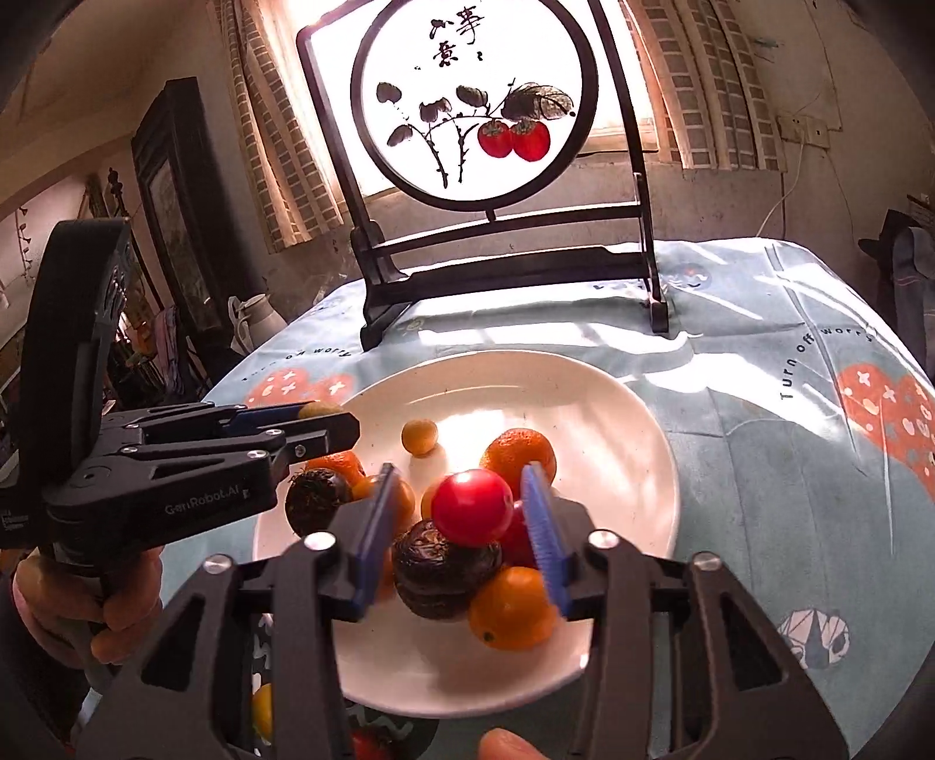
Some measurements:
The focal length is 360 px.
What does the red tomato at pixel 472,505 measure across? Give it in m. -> Approx. 0.027 m.
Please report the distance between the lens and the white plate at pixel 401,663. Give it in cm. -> Approx. 13.1 cm.
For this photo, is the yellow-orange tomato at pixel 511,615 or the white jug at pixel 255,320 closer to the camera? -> The yellow-orange tomato.
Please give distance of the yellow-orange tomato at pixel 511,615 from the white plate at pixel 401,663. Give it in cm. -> Approx. 6.8 cm.
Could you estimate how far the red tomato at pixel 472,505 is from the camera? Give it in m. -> Approx. 0.111 m.
